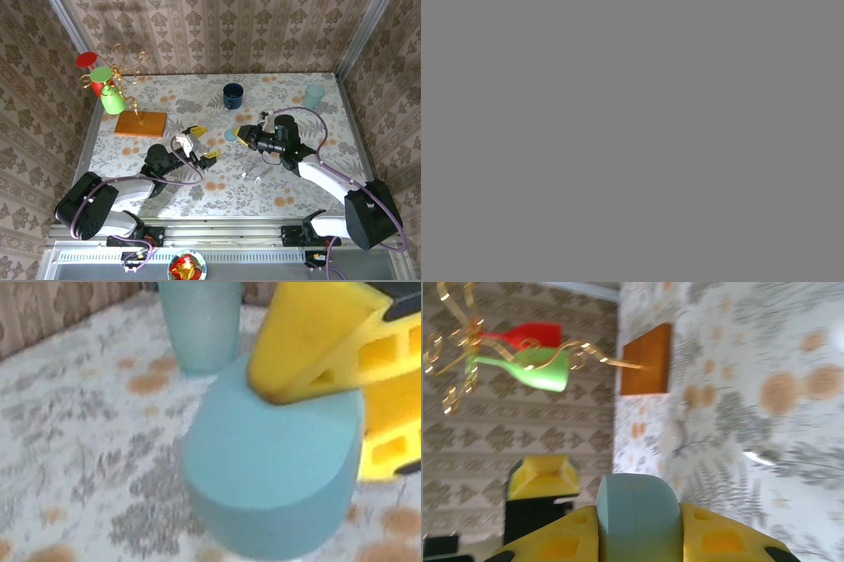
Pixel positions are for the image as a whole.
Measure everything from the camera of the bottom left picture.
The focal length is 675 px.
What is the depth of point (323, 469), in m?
0.149
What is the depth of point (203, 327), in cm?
61.0
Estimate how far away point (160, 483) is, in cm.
47.7
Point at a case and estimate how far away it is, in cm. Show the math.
Pixel: (273, 466)
Edge pixels: (182, 464), (344, 517)
Size in pixels = √((344 - 182)² + (517 - 464)²) = 170 px
True size ≈ 4.0 cm
Distance = focal length × true size / size in pixels = 675 × 4.0 / 170 = 15.9 cm
